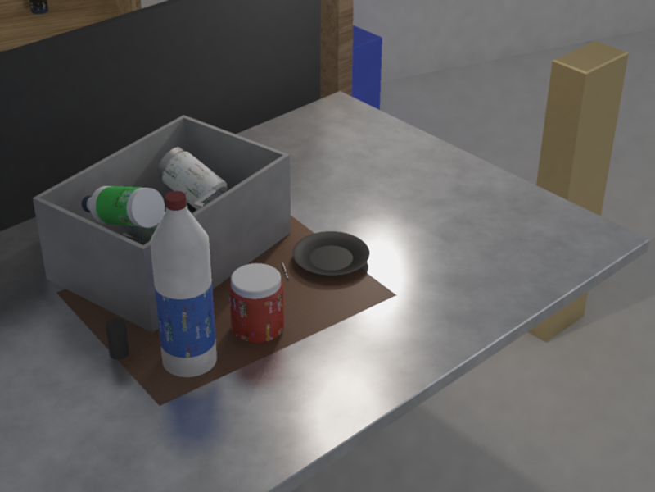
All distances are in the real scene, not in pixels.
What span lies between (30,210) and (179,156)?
0.399 metres

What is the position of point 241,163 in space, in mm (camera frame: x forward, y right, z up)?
(2083, -162, 156)

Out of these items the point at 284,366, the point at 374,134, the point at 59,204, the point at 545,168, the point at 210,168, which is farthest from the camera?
the point at 545,168

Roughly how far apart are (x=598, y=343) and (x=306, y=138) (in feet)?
4.247

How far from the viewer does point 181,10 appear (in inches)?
89.74

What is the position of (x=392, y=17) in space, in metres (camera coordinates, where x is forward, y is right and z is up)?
(4.544, 0.269, 0.942)

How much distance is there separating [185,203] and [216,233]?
0.940 ft

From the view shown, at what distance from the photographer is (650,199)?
3.910 meters

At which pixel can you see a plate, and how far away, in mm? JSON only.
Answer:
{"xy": [331, 252], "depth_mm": 2037}

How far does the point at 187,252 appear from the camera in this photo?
162.6 centimetres

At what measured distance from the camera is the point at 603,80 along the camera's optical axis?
2.826 metres

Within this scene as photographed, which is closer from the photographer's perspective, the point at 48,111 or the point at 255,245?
the point at 255,245

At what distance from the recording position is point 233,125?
252.3 centimetres

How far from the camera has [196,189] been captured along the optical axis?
200.1 centimetres

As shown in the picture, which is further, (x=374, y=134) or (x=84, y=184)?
(x=374, y=134)

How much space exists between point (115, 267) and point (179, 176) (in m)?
0.262

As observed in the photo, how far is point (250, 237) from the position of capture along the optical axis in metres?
1.993

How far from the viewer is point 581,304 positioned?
3.298 meters

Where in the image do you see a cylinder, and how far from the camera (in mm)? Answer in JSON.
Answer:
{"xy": [117, 339], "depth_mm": 1765}
